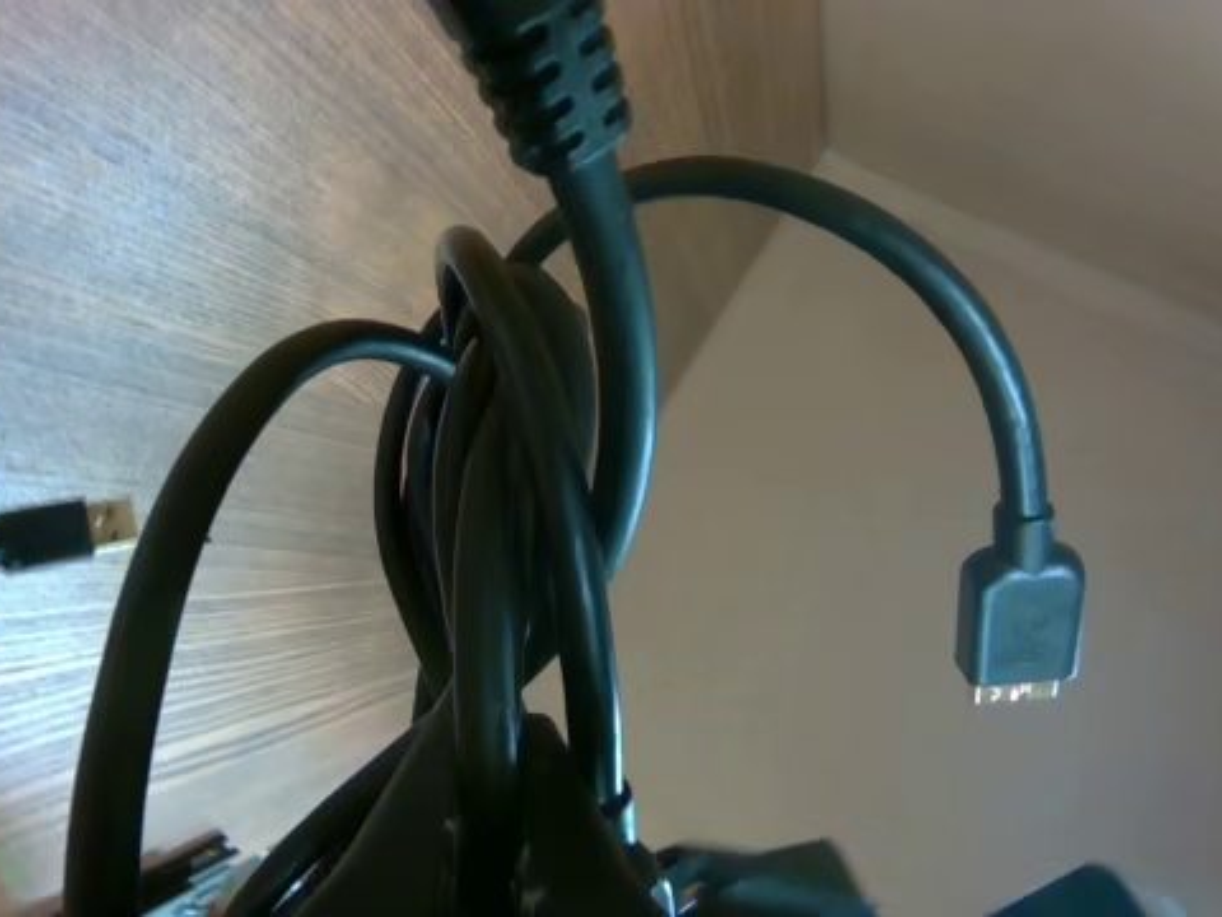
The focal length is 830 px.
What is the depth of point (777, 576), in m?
0.82
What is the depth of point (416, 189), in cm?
36.0
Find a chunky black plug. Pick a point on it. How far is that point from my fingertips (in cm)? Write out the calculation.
Where the fingertips would meet: pixel (487, 752), depth ≈ 9.5 cm
Chunky black plug: pixel (1022, 574), depth ≈ 14.7 cm
Forward = object depth − fingertip depth = 14.7 − 9.5 = 5.2 cm
Right of the fingertips ≈ 9.6 cm
Down from the fingertips ≈ -1.3 cm
Distance = √(forward² + right² + down²) = √(5.2² + 9.6² + (-1.3)²) = 11.0 cm
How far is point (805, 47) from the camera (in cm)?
61.7
